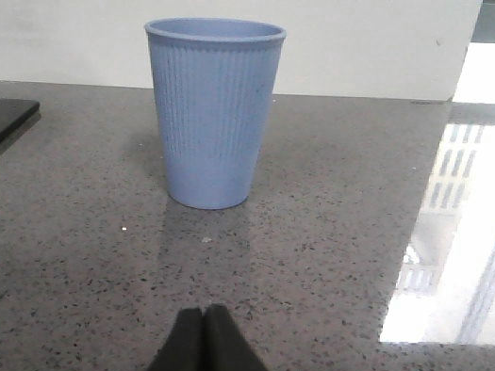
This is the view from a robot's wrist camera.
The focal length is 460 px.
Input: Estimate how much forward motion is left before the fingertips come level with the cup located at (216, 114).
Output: 16.5 centimetres.
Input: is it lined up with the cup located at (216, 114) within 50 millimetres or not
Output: Yep.
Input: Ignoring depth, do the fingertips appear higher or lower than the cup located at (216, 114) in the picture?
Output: Lower.
